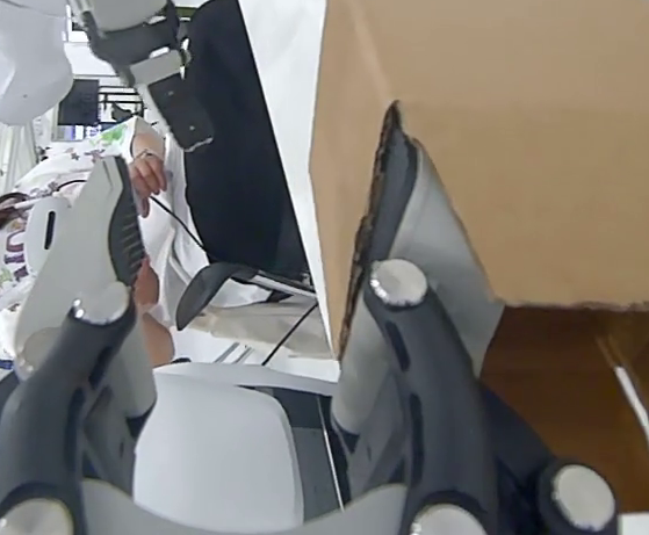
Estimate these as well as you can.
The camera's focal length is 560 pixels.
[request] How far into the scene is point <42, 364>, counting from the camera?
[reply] roughly 8.0 centimeters
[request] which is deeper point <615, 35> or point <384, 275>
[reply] point <615, 35>
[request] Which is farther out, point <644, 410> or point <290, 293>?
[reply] point <290, 293>
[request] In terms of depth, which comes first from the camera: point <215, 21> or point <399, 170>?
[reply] point <399, 170>
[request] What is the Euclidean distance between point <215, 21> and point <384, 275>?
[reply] roughly 70.9 centimeters
